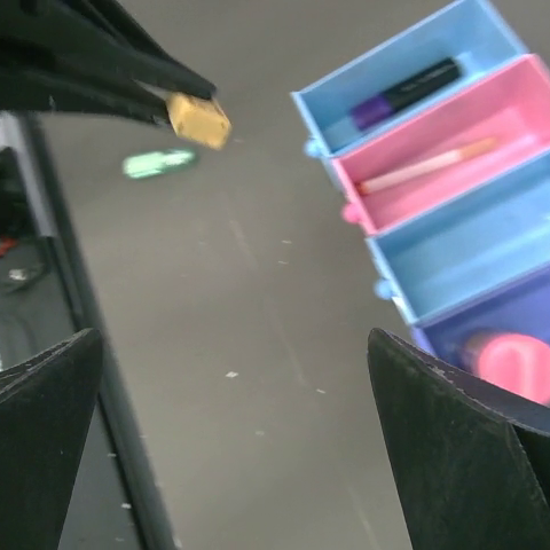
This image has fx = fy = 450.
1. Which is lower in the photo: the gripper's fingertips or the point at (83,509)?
the point at (83,509)
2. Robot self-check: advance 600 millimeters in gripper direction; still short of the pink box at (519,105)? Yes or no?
no
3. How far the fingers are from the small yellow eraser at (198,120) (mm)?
94 millimeters
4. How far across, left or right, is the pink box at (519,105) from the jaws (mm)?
245 millimeters right
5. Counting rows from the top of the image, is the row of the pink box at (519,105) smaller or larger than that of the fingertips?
smaller
